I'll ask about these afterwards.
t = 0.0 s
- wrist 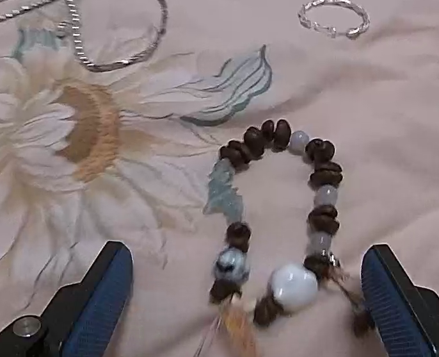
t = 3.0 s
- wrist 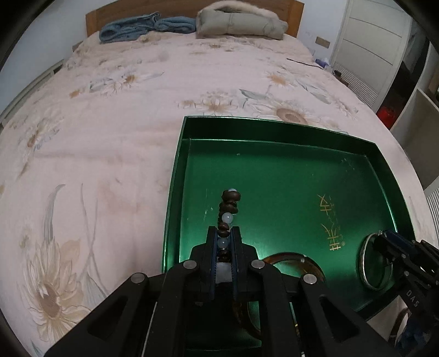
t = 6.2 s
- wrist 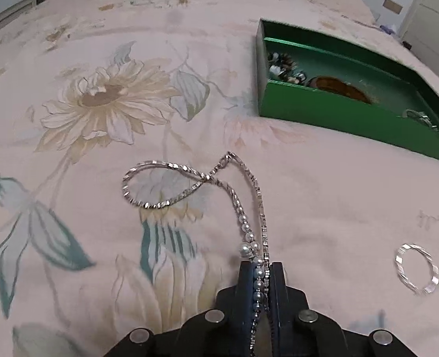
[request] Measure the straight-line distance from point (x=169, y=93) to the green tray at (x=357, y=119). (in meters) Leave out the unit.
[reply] 0.161
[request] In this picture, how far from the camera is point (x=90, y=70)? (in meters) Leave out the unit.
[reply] 0.220
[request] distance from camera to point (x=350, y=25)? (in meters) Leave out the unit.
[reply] 0.578
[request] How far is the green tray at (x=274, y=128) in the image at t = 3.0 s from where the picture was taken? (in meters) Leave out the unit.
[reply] 0.182
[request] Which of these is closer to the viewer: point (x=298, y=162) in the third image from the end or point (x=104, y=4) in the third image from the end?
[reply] point (x=298, y=162) in the third image from the end
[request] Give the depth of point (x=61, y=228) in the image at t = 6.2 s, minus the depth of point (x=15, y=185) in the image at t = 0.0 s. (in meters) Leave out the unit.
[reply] -0.027
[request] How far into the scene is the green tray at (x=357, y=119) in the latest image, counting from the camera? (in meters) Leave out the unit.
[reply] 0.179
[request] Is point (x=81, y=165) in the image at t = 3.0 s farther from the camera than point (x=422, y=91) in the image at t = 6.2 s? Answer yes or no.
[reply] no
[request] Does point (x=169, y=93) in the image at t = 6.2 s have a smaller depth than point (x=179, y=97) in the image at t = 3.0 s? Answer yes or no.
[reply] yes
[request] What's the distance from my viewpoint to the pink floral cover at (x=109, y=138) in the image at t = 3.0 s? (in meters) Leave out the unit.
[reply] 0.181
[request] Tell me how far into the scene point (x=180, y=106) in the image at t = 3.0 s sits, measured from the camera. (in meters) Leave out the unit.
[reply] 0.227
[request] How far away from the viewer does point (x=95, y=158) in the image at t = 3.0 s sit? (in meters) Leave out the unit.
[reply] 0.161
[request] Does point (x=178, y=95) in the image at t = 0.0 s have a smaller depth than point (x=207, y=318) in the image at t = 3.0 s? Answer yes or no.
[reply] no
